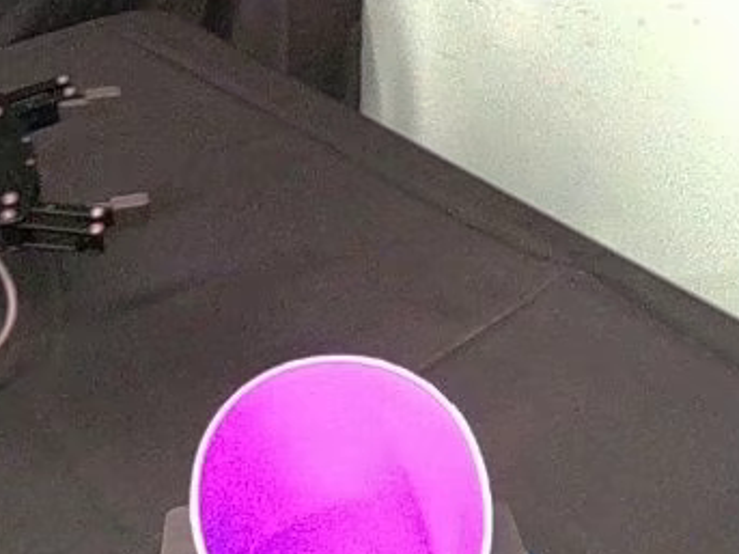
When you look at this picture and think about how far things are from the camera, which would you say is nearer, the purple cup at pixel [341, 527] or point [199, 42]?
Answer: The purple cup at pixel [341, 527]
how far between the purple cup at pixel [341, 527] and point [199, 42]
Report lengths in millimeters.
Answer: 691 mm
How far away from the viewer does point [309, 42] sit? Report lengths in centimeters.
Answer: 91.5 cm
